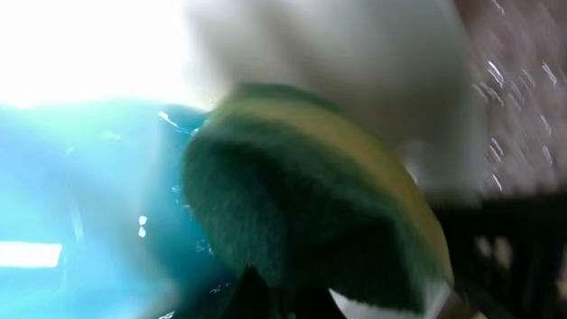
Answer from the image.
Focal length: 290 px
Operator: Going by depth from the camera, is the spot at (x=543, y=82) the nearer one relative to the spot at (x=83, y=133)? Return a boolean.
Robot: False
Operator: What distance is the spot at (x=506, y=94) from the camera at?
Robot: 11.9 cm
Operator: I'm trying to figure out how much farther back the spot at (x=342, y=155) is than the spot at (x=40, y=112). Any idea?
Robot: 2.5 cm
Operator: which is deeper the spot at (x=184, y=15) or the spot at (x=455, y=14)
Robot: The spot at (x=455, y=14)
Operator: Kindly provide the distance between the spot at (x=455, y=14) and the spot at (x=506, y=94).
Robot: 4.5 cm
